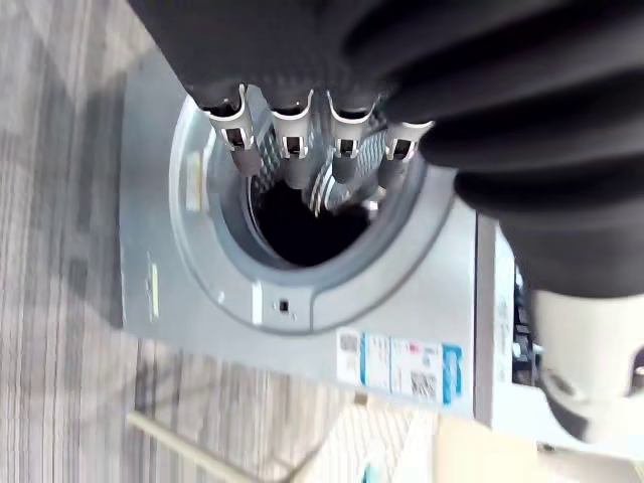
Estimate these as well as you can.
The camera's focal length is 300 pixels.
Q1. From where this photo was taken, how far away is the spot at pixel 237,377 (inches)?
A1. 34.0 inches.

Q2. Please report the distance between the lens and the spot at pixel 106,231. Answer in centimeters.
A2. 58.9 centimeters.

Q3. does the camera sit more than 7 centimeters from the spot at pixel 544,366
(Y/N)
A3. Y.

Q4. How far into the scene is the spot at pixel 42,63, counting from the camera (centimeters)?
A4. 51.2 centimeters.

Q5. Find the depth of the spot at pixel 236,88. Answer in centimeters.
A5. 8.9 centimeters.

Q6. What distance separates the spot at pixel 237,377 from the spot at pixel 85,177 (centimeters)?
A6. 61.3 centimeters.

